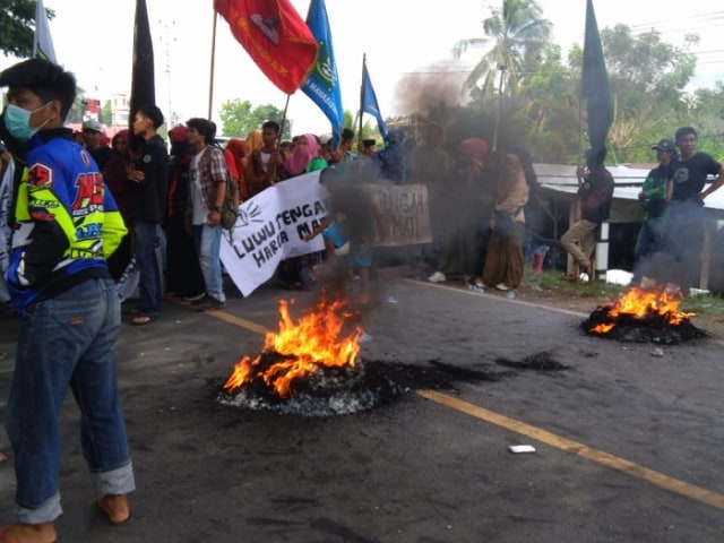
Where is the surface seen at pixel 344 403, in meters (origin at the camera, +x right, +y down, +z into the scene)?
(-0.11, 0.85, 4.83)

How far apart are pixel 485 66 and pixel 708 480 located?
239 inches

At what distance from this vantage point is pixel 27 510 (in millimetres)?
3049

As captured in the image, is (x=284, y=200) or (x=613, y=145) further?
(x=613, y=145)

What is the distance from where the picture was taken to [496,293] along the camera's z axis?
944cm

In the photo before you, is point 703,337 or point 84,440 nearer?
point 84,440

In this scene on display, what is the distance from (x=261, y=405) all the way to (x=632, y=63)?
9025 mm

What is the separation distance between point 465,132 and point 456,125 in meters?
0.16

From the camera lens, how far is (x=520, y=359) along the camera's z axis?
20.4 feet

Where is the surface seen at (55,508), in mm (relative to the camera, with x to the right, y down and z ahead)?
(-1269, 983, 3113)

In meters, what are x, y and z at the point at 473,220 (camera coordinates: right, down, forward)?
(1.50, -0.69, 10.09)

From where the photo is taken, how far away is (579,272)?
417 inches

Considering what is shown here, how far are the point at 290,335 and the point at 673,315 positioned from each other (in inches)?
156

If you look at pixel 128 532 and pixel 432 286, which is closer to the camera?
pixel 128 532

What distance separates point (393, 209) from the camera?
959 centimetres

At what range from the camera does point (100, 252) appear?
325 cm

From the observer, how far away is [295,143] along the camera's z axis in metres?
10.5

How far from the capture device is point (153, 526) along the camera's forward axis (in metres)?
3.35

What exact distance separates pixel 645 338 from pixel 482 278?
3.28 meters

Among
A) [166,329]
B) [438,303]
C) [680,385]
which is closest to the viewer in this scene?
[680,385]

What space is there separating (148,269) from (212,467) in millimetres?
3708

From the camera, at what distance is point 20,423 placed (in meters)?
3.07

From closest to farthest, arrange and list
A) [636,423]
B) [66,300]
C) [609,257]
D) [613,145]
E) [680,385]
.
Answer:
[66,300] → [636,423] → [680,385] → [613,145] → [609,257]
